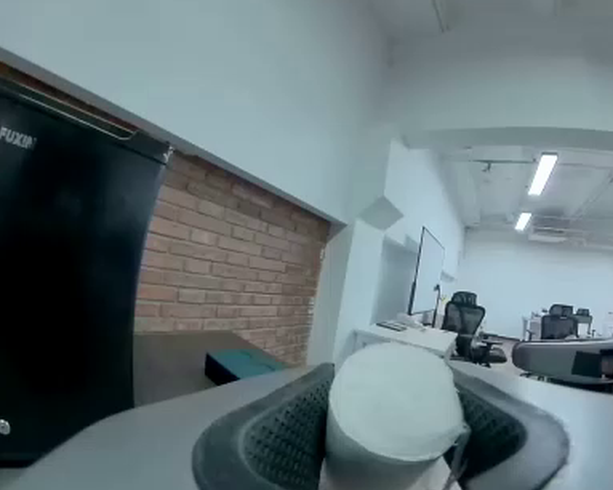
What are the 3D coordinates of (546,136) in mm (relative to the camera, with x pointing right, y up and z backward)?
(1393, 690, -912)

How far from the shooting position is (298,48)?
1033 mm

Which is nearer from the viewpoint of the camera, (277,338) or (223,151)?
(223,151)

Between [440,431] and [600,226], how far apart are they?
6.88 meters

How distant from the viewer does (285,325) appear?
137.2 centimetres

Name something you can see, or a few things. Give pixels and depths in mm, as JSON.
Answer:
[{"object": "blue box", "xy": [247, 361], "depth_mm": 670}]

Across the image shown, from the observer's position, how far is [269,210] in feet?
4.06

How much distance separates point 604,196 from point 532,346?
17.381 ft

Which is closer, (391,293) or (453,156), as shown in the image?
(391,293)

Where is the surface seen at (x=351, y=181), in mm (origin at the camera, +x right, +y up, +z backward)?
(273, 406, -1498)

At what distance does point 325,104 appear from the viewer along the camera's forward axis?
4.076 ft

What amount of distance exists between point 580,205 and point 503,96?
4346 millimetres

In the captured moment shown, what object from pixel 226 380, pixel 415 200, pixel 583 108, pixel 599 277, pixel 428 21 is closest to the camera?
pixel 226 380

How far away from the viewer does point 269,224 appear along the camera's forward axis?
1250 millimetres

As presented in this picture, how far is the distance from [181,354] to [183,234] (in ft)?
1.42

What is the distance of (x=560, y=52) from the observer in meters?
0.77

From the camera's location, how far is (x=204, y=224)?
100.3cm

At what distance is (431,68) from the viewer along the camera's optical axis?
4.688 feet
